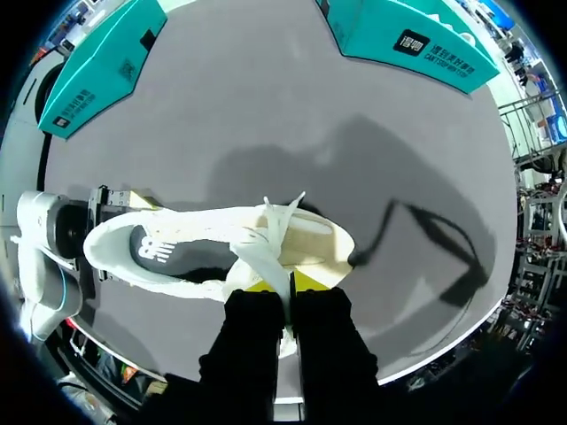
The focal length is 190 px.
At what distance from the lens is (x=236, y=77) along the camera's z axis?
227mm

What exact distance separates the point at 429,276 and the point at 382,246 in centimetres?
11.9

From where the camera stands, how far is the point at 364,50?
0.209 m

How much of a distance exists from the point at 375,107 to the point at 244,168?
0.206m

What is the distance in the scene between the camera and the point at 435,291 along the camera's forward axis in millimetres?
221

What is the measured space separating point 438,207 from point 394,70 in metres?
0.249

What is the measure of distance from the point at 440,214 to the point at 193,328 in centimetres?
42.5

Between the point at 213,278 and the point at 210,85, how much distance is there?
270mm

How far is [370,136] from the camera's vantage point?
0.743 feet

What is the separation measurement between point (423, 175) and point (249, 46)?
34.9 centimetres

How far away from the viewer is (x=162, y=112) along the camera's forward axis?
0.225 metres

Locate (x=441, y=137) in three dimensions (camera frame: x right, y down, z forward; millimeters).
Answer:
(266, -115, 229)

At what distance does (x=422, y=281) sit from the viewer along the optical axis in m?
0.222

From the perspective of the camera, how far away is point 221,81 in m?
0.227

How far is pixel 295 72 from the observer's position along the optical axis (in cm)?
22.8

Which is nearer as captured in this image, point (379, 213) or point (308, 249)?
point (308, 249)

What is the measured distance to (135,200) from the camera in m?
0.179

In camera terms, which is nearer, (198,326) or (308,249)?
(308,249)

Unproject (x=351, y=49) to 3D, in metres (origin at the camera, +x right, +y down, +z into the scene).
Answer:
(0.101, -0.247, 0.211)

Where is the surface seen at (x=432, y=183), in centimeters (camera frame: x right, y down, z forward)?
(22.4, -3.1, 22.6)
